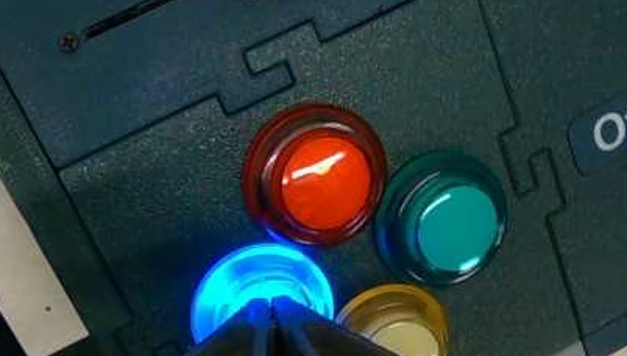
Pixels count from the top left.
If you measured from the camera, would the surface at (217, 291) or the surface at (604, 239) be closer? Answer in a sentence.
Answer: Measured from the camera, the closer of the surface at (217, 291) and the surface at (604, 239) is the surface at (217, 291).
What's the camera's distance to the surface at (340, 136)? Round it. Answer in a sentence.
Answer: The surface at (340, 136) is at a depth of 14 centimeters.
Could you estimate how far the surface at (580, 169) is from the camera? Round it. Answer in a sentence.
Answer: In this image, the depth of the surface at (580, 169) is roughly 17 centimeters.
